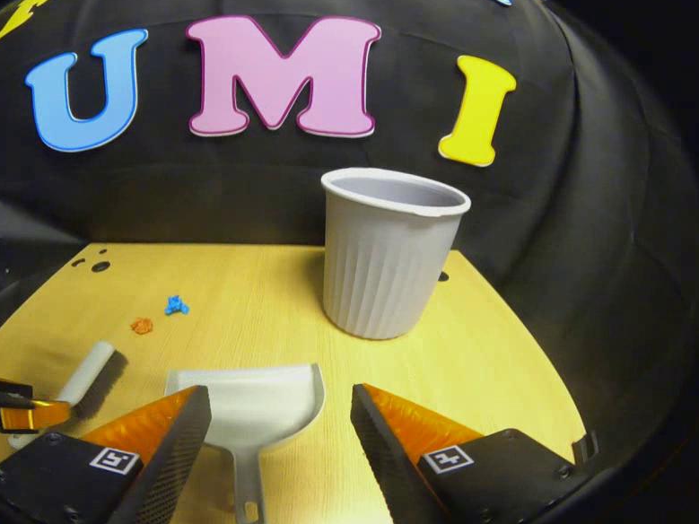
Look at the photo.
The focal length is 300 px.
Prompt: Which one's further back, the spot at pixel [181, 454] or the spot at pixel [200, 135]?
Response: Looking at the spot at pixel [181, 454] and the spot at pixel [200, 135], the one further back is the spot at pixel [200, 135].

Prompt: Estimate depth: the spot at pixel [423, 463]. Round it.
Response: In camera coordinates, the spot at pixel [423, 463] has a depth of 7 cm.

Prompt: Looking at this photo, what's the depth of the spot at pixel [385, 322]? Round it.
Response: The spot at pixel [385, 322] is at a depth of 43 cm.

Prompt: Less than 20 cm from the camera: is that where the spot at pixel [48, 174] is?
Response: No

